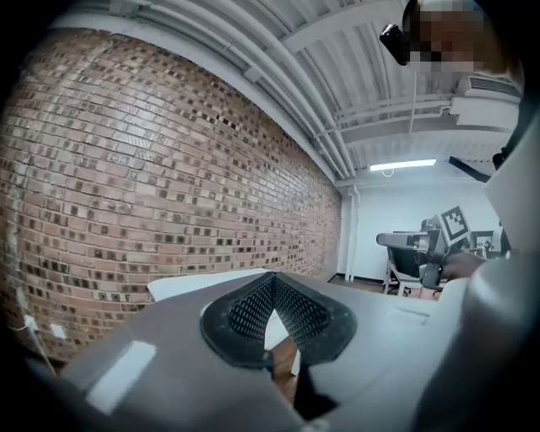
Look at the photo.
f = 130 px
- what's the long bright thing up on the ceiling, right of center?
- It's a lit ceiling light fixture.
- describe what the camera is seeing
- A fisheye view past a dark two-fingered gripper over a grey surface, with a brick wall on the left, an exposed white ceiling above, and some equipment and a person partly visible on the right.
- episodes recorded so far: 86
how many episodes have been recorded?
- 86 episodes
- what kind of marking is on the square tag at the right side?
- It has a black and white fiducial-style pattern.
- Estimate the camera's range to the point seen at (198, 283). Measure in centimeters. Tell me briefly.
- 40.0 centimeters from the camera.
